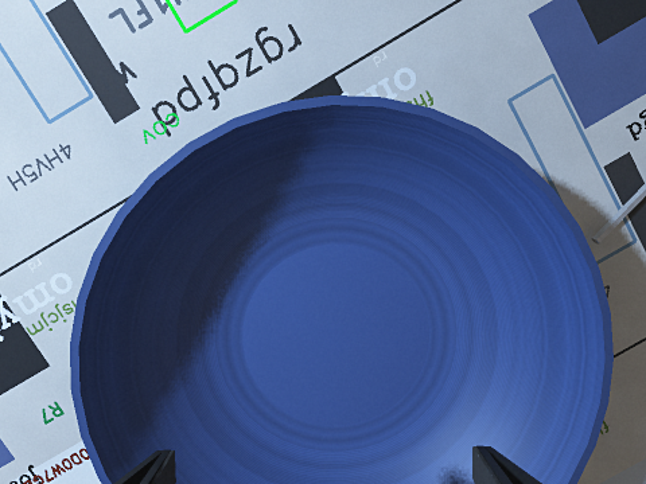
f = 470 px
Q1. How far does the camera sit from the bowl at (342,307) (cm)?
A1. 20.1 cm.

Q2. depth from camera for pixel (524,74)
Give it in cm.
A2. Close to 19.6 cm.

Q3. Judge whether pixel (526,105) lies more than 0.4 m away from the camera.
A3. no

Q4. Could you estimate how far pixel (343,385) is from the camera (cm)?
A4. Estimated at 20.5 cm.

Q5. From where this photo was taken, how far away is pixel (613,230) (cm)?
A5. About 20.6 cm from the camera.

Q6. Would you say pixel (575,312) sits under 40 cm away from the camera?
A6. yes

